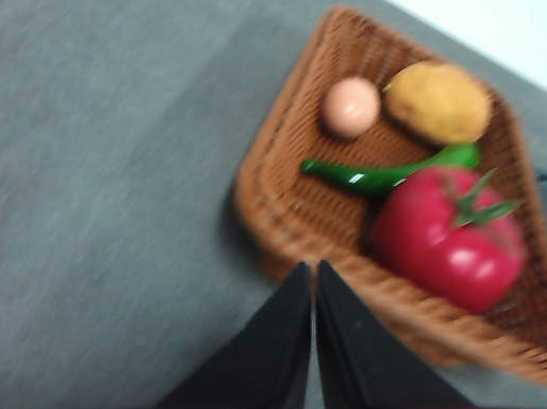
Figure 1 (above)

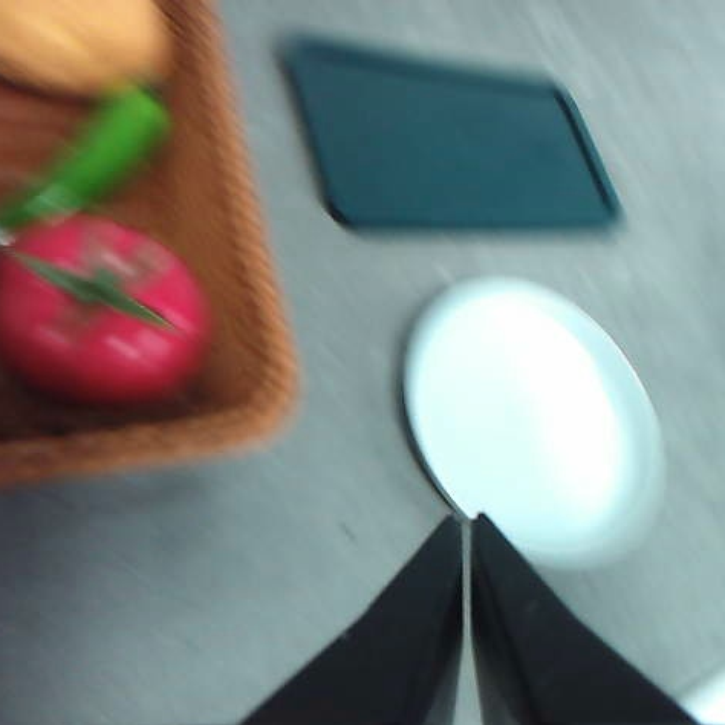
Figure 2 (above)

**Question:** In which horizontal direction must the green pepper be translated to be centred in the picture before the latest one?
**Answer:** Left

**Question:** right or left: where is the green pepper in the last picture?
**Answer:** Left

